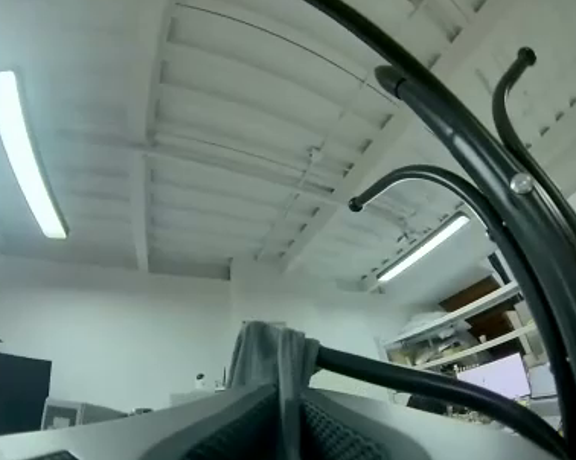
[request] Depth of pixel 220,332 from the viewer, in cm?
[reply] about 202.0 cm
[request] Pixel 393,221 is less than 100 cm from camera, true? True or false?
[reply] false
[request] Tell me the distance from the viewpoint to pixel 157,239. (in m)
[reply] about 2.066 m
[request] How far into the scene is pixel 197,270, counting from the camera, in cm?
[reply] about 236.8 cm
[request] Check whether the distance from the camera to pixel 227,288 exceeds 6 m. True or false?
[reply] false
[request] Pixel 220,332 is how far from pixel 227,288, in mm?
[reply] about 503 mm
